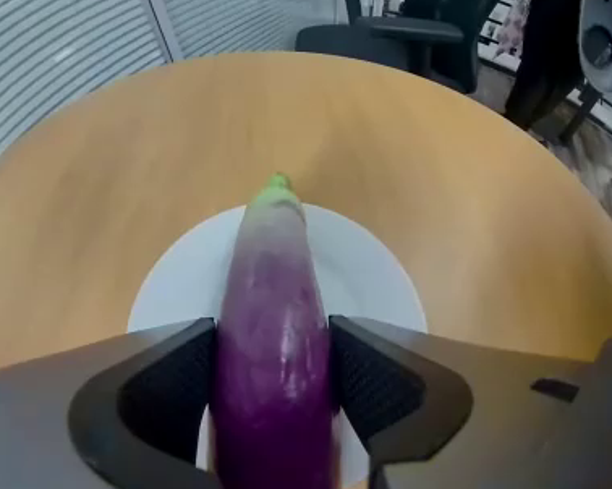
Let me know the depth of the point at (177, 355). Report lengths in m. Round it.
0.07 m.
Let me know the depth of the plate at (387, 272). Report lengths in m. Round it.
0.14 m.
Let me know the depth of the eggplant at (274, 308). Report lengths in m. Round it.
0.09 m.
